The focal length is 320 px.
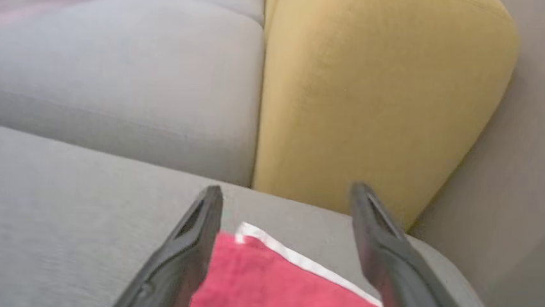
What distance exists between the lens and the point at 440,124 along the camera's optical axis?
0.451m

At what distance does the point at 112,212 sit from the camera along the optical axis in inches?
11.79

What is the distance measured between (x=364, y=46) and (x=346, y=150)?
0.499ft

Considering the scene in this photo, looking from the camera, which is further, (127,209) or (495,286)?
(495,286)

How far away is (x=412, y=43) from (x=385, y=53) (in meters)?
0.035

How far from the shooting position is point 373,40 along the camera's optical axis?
1.319 feet

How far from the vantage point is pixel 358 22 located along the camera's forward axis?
402mm

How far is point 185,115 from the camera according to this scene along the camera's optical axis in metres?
0.565

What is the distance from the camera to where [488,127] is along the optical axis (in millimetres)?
503

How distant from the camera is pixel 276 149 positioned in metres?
0.527

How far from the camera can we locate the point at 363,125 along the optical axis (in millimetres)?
455

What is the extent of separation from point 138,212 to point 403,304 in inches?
11.53

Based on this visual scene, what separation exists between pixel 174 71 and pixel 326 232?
1.537 ft

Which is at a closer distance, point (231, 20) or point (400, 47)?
point (400, 47)

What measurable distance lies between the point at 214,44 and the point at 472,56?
26.01 inches

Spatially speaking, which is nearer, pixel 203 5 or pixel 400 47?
pixel 400 47

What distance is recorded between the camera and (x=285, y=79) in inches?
20.63

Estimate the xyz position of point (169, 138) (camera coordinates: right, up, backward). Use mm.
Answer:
(-171, 24, -536)

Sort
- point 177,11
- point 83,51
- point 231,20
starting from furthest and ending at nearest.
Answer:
1. point 231,20
2. point 177,11
3. point 83,51

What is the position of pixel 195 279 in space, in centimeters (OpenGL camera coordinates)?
(-2.1, -3.4, -8.4)

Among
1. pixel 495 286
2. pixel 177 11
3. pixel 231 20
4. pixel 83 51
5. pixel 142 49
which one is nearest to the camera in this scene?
pixel 495 286

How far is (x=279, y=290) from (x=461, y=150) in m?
0.416

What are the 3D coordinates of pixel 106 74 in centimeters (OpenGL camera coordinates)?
(-29.5, 13.9, -57.6)
